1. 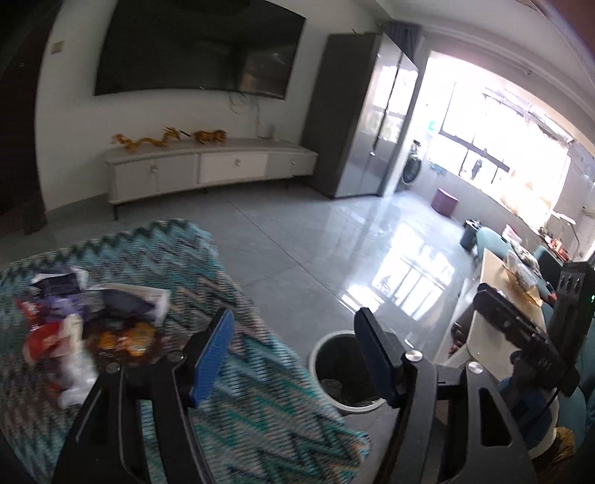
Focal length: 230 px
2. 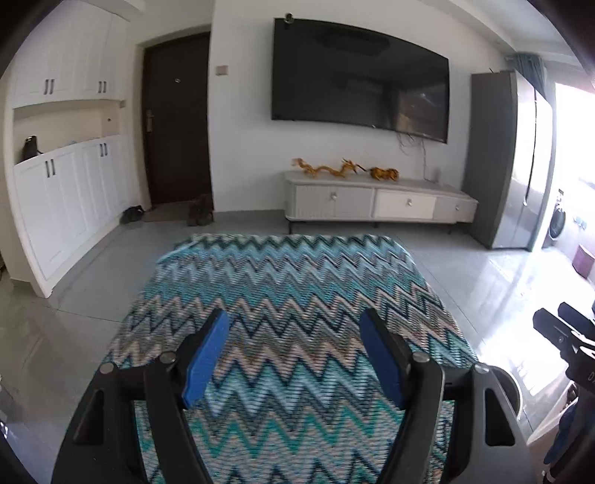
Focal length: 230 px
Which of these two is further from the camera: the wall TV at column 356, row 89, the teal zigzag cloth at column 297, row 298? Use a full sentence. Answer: Of the wall TV at column 356, row 89 and the teal zigzag cloth at column 297, row 298, the more distant from the viewpoint is the wall TV.
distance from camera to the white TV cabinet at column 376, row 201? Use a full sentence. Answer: The white TV cabinet at column 376, row 201 appears at a camera distance of 159 centimetres.
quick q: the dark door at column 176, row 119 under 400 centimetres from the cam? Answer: yep
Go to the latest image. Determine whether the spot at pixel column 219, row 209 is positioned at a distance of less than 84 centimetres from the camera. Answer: nope
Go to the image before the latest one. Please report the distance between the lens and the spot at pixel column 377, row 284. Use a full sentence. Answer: The camera is separated from the spot at pixel column 377, row 284 by 127 centimetres.
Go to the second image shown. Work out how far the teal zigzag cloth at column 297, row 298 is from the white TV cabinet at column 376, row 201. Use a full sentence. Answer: The distance separating the teal zigzag cloth at column 297, row 298 and the white TV cabinet at column 376, row 201 is roughly 140 centimetres.
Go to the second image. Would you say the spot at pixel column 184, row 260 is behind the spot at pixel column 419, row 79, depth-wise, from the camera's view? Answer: nope
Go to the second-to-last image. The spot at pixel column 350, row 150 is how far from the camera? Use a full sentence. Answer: The camera sees the spot at pixel column 350, row 150 at a depth of 188 centimetres.
